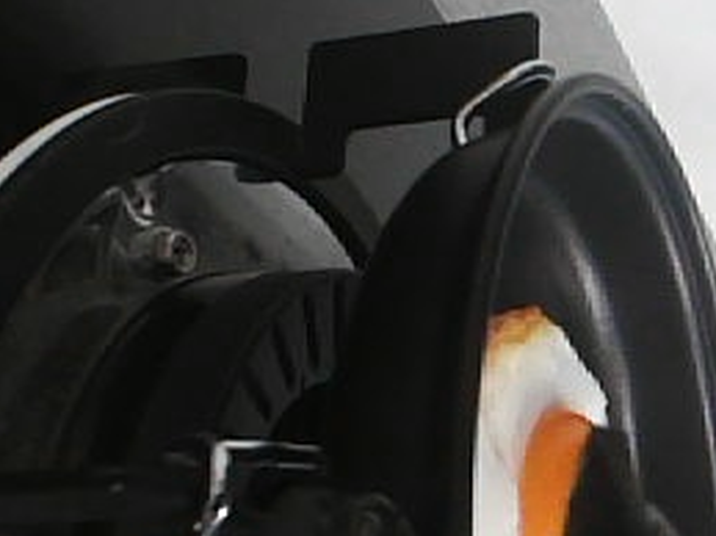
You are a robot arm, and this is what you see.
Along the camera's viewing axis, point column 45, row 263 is 0.216 m out.
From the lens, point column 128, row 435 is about 0.212 m away.
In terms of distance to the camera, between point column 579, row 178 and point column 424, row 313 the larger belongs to point column 579, row 178.
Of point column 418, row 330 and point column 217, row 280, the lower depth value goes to point column 418, row 330.
